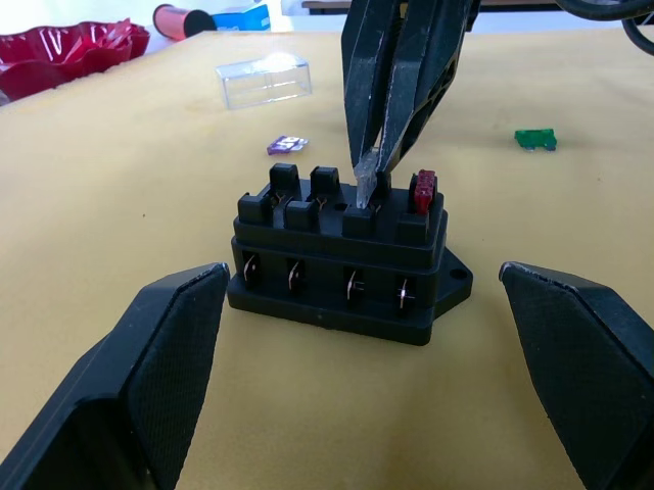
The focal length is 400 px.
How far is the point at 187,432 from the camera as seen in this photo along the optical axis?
7.6 centimetres

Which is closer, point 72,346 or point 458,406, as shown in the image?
point 458,406

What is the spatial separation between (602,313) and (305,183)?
0.096 metres

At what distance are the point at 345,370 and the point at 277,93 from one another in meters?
0.252

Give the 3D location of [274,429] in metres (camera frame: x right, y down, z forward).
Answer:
(-0.012, 0.048, 0.098)

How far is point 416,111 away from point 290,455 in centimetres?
9.5

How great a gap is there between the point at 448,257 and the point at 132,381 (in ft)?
0.344

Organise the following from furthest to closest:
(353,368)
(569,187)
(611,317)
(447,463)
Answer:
(569,187) > (353,368) > (447,463) > (611,317)

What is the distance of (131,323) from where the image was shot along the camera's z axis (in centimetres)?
6.8

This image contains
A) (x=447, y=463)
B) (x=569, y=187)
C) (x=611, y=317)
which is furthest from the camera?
(x=569, y=187)

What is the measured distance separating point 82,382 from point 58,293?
0.109m

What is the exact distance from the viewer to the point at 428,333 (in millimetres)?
113

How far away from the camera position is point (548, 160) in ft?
0.639

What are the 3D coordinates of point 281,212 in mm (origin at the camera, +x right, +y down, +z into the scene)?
(-13, -8, 129)

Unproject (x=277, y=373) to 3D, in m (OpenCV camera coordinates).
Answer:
(-0.013, 0.039, 0.112)

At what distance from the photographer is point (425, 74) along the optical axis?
0.367ft

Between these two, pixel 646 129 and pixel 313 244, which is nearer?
pixel 313 244

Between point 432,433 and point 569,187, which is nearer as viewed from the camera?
point 432,433

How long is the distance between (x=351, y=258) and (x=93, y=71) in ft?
1.442

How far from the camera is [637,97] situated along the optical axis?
0.247 meters

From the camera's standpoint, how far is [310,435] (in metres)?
0.096

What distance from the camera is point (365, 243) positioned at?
11.3 centimetres

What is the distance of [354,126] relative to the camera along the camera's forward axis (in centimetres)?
12.1
